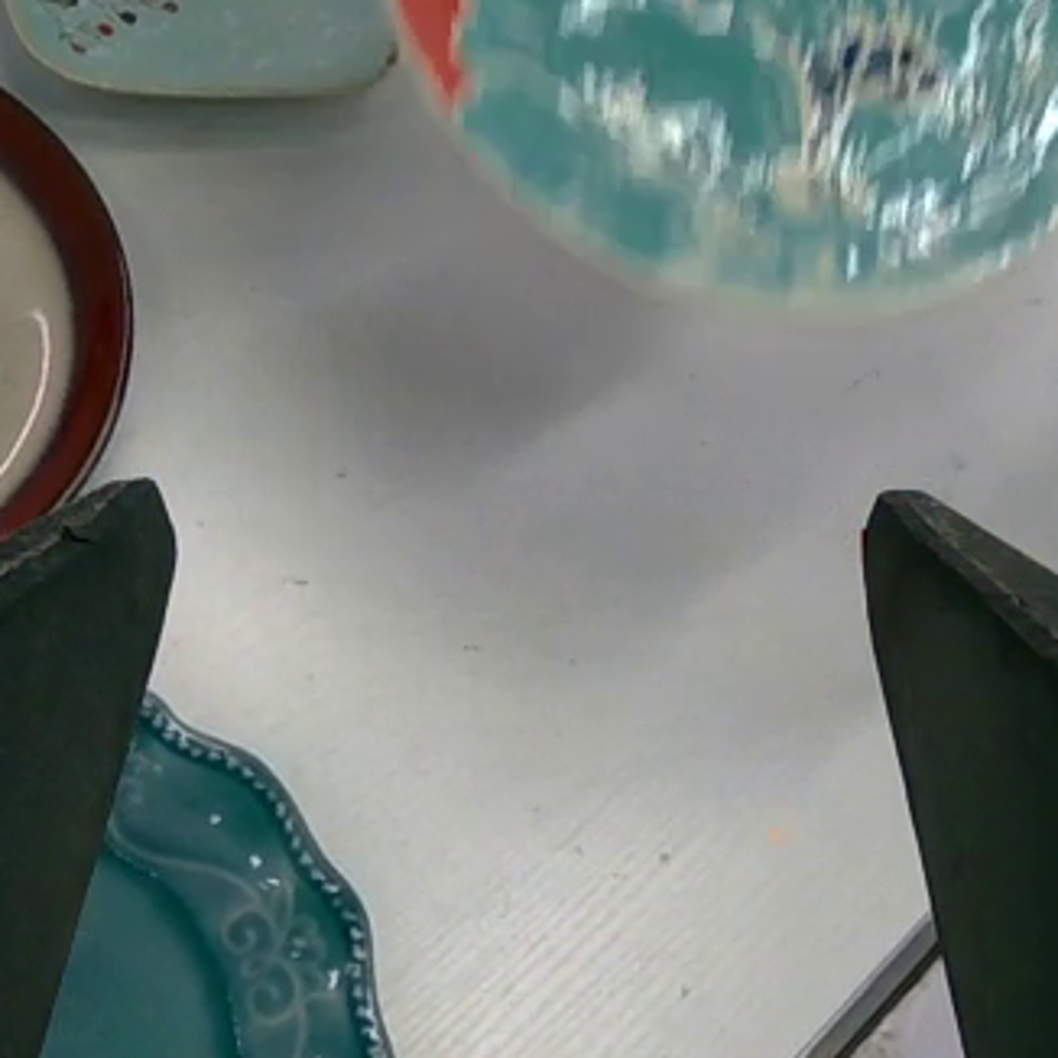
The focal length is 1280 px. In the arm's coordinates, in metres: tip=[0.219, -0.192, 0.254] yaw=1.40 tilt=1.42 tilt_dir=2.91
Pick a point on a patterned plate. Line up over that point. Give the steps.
Patterned plate: at (751, 1)
Going straight down, the gripper lands at: (198, 836)
Offset right in the image ≈ 0.087 m
Offset up in the image ≈ 0.188 m
Image right, in the arm's axes = (cos(yaw), sin(yaw)) = (cos(1.40), sin(1.40)) = (0.170, 0.985)
Image up, in the arm's axes = (-sin(yaw), cos(yaw)) = (-0.985, 0.170)
Move = offset right * image right + offset up * image up = 0.087 * (0.170, 0.985) + 0.188 * (-0.985, 0.170) = (-0.170, 0.118) m
Target = tip + move = (0.219, -0.192) + (-0.170, 0.118) = (0.049, -0.074) m
Distance to move = sqrt((-0.170)^2 + 0.118^2) = 0.207 m
Lined up before the move (within 0.02 m)? 0.207 >= 0.02, so no
